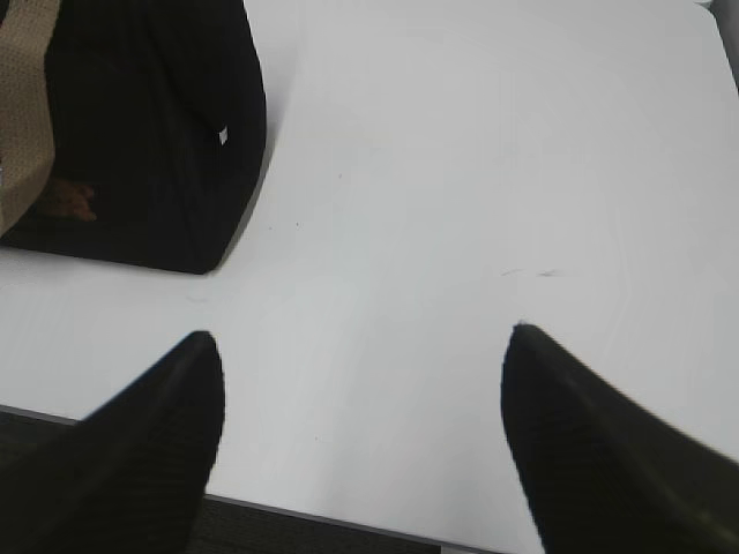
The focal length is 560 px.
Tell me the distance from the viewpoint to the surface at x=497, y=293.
39.0 cm
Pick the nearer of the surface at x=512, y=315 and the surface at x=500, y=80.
The surface at x=512, y=315
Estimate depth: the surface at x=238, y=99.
37.5 cm
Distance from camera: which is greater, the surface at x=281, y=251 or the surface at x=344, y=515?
The surface at x=281, y=251
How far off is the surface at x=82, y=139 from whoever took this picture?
29.8 cm
